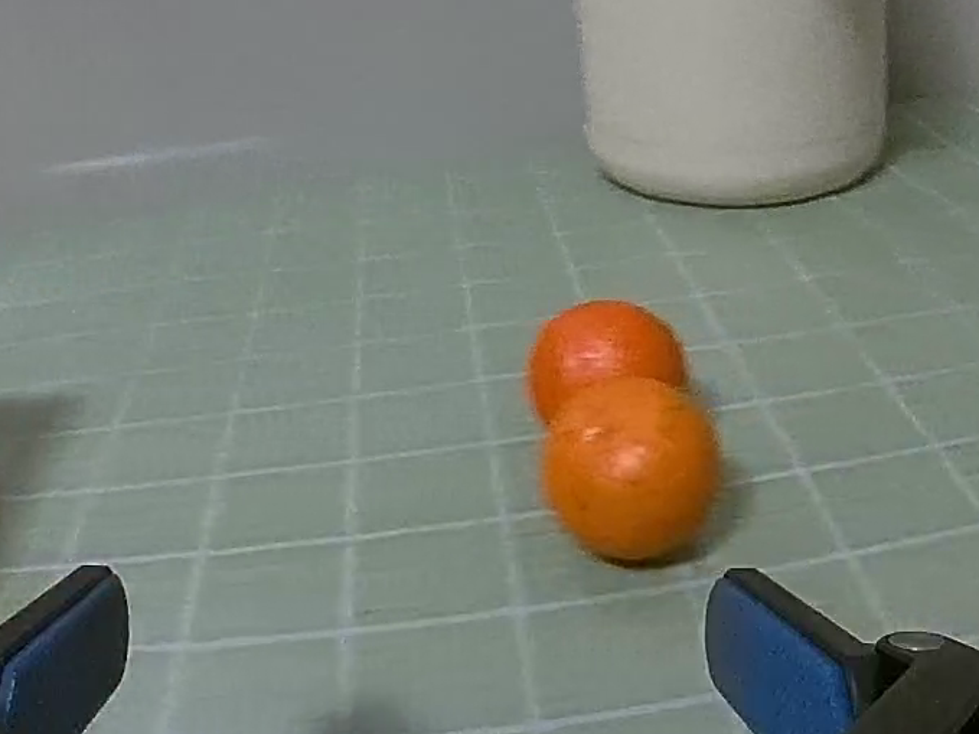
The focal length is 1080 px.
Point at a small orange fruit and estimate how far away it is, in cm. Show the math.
Position in the image: (633, 444)
Endpoints: (630, 378), (630, 561)
Apparent size = 561 - 378 = 183 px
True size ≈ 4.0 cm
Distance from the camera = focal length * true size / apparent size = 1080 * 4.0 / 183 = 23.6 cm
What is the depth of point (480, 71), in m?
0.529
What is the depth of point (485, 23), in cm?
51.9
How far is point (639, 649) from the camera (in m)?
0.216
